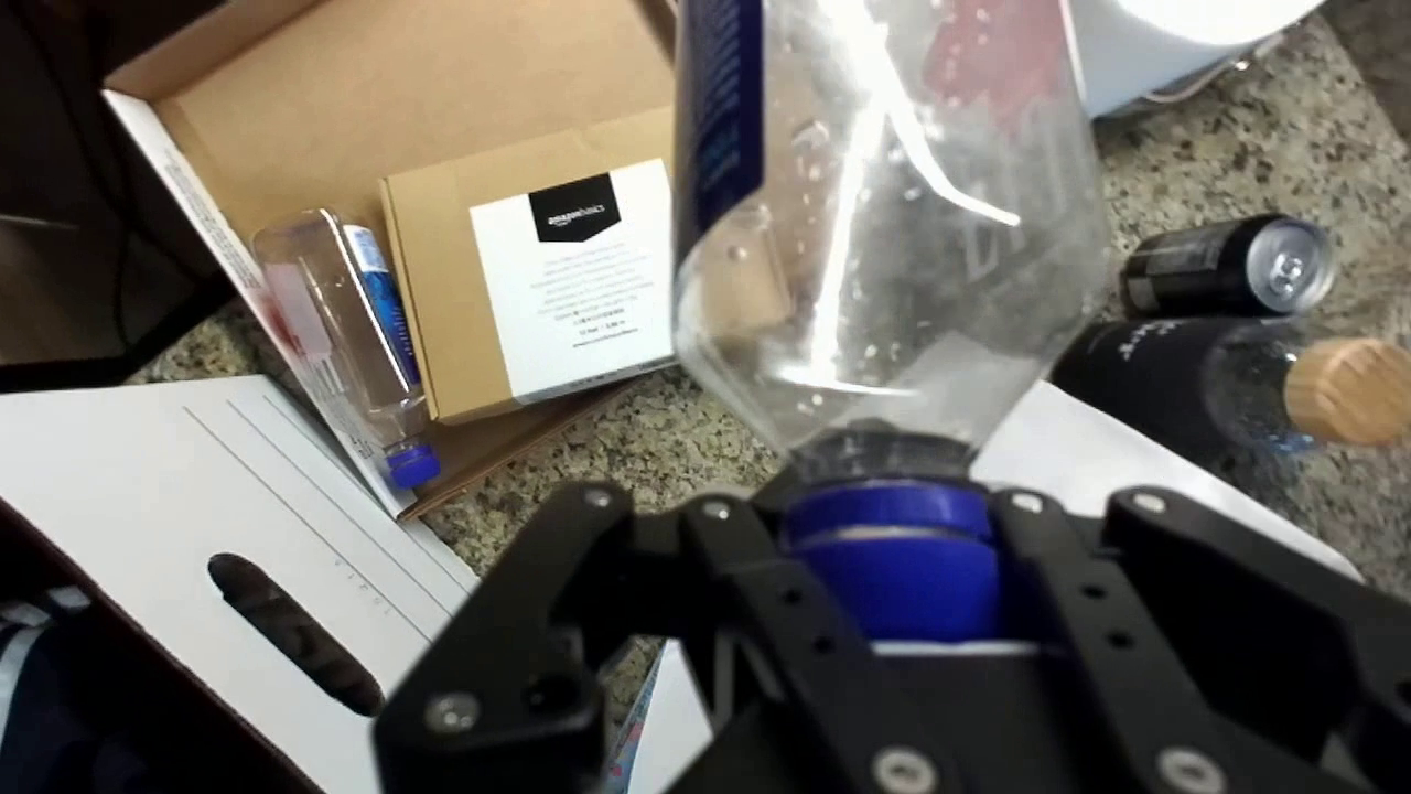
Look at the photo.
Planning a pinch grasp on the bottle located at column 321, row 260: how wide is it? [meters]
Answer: approx. 0.066 m
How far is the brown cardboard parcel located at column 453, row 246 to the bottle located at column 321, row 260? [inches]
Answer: approx. 3.0 in
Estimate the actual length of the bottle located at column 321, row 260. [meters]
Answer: approx. 0.181 m
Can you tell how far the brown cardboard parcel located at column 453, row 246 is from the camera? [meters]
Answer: approx. 0.510 m
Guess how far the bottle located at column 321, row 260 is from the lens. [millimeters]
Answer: approx. 488 mm
